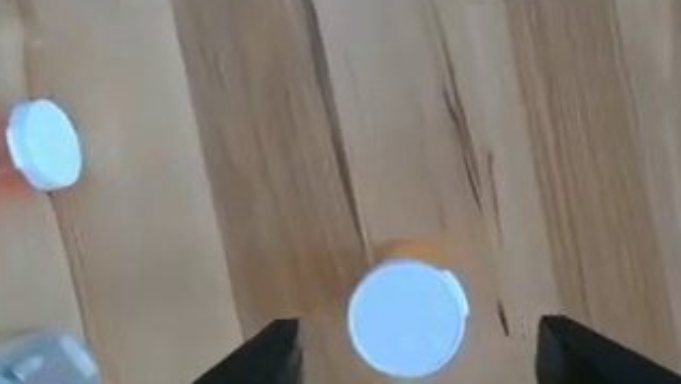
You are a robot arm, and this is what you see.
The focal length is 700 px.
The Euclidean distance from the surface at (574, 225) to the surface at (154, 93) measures 13.8 cm.
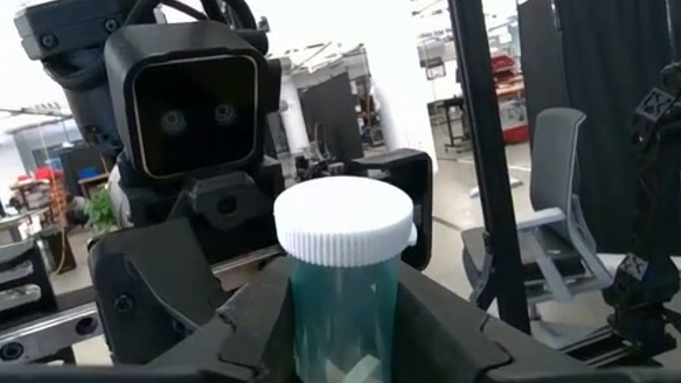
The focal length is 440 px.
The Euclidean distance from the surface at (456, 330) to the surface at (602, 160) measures 306.2 cm.
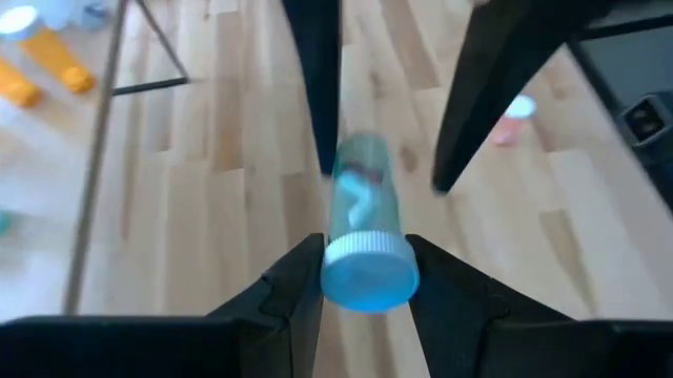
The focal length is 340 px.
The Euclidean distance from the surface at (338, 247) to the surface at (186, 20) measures 57.5 cm.
